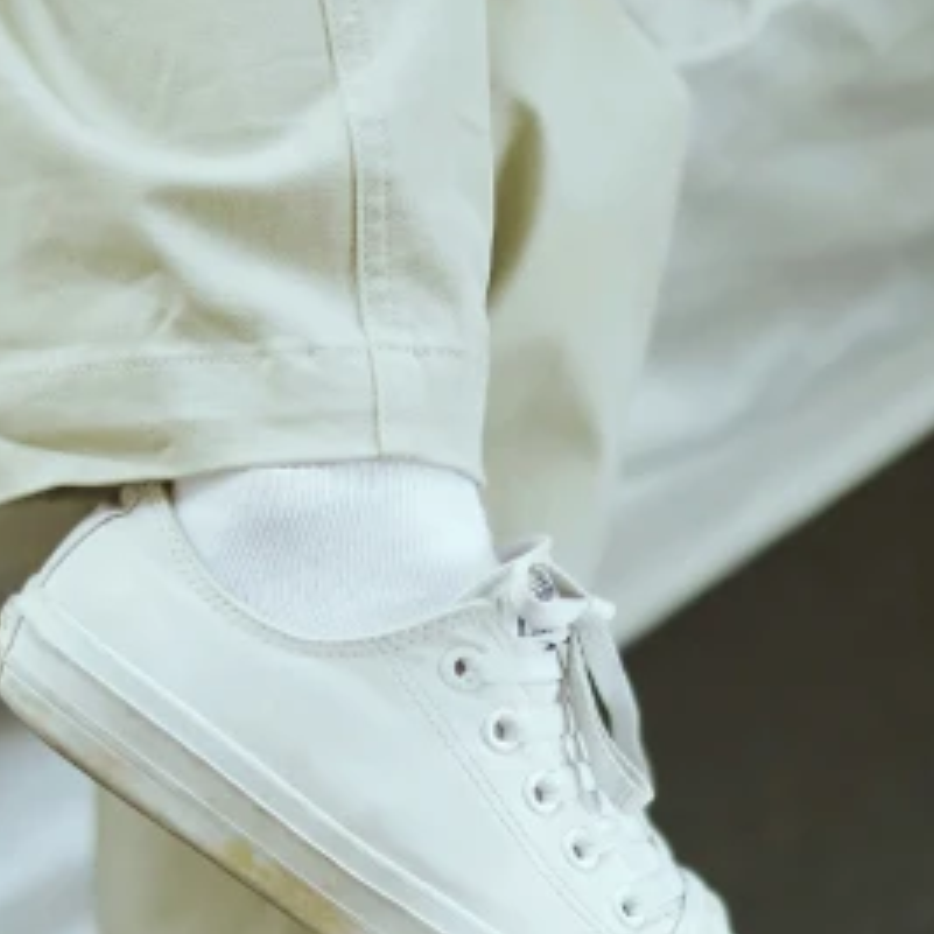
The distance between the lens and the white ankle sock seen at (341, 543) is 97.4 centimetres.
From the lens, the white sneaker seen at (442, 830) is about 98.4 centimetres away.
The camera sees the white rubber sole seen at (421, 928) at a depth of 98.2 centimetres.
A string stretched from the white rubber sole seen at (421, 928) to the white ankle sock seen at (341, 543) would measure 10.4 centimetres.
